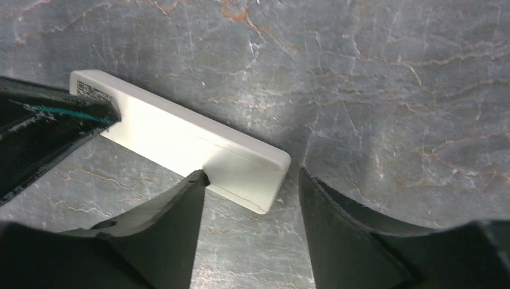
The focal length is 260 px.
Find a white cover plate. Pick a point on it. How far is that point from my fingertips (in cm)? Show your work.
Where the fingertips would meet: pixel (251, 175), depth ≈ 14.9 cm
White cover plate: pixel (169, 133), depth ≈ 15.0 cm
Forward = object depth − fingertip depth = 15.0 − 14.9 = 0.1 cm
Right of the fingertips ≈ -4.8 cm
Down from the fingertips ≈ -2.4 cm
Distance = √(forward² + right² + down²) = √(0.1² + (-4.8)² + (-2.4)²) = 5.4 cm
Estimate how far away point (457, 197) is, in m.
0.135
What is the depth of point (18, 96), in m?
0.119
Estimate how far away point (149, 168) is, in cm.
18.9
